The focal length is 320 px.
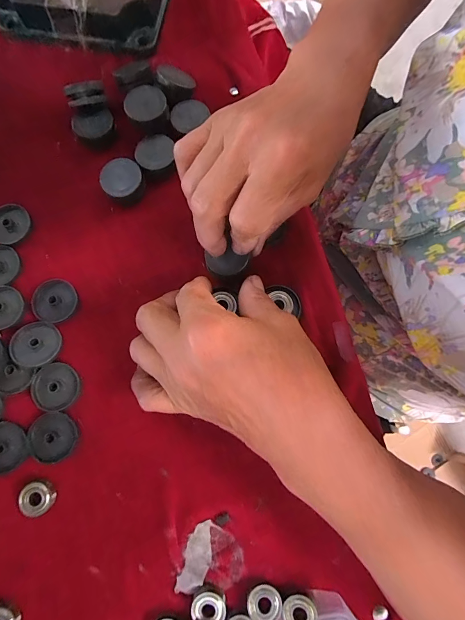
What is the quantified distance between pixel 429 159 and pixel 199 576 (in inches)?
12.37

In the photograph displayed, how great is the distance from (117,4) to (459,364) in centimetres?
38.8

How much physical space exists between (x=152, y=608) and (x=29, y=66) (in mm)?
444

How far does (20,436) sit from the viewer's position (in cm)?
22.4

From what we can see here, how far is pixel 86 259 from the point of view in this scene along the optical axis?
25.3 centimetres

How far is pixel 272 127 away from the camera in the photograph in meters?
0.171

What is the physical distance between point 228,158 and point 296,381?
12.4 centimetres

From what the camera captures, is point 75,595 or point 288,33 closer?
point 75,595

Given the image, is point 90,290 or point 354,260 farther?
point 354,260

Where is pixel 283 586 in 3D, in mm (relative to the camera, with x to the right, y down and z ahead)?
(33, 177, 206)

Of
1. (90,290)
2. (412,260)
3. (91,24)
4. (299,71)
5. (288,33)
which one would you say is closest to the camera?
(299,71)

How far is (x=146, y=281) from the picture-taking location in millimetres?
252

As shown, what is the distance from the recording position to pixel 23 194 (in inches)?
10.23

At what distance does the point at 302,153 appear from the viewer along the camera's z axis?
0.559 feet

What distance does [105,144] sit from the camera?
26.6cm

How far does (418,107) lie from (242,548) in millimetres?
329

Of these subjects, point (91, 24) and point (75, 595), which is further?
point (91, 24)

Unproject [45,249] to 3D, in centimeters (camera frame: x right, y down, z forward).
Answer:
(-14.9, -4.8, 25.4)

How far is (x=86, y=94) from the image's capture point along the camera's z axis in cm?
25.5

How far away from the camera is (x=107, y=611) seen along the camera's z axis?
206 mm

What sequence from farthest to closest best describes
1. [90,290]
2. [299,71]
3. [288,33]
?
[288,33] → [90,290] → [299,71]

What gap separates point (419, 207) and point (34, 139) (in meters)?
0.312

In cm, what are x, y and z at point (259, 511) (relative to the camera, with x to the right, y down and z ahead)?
(1.8, 13.6, 21.6)
